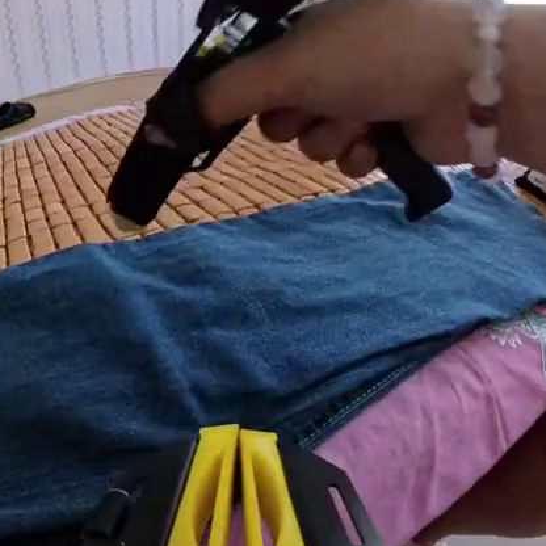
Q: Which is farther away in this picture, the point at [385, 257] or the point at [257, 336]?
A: point at [385, 257]
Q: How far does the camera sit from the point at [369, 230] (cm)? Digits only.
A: 39.6
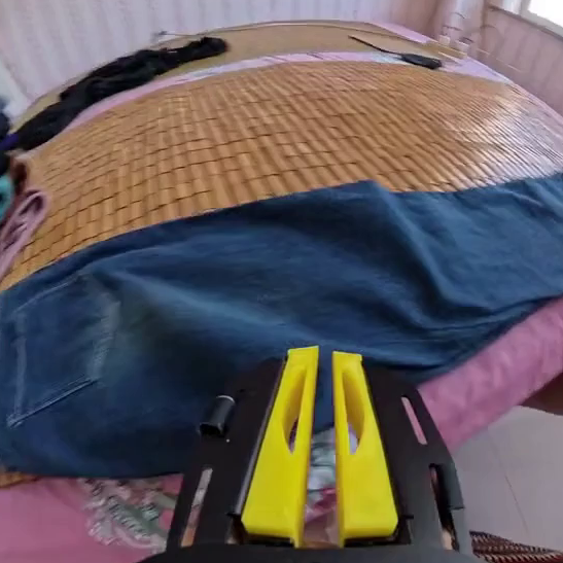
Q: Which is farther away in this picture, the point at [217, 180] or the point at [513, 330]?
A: point at [217, 180]
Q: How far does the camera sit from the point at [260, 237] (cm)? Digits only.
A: 34.7
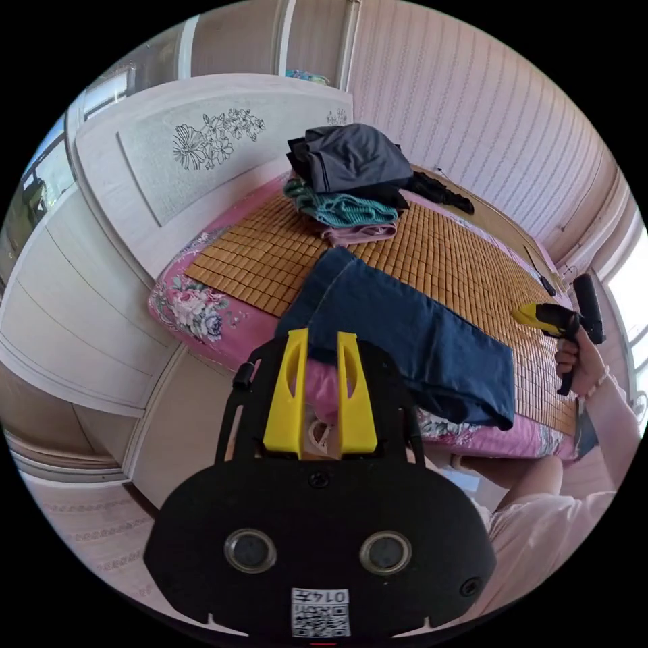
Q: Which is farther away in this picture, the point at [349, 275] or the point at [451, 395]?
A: point at [349, 275]
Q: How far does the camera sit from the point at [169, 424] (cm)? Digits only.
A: 80.3
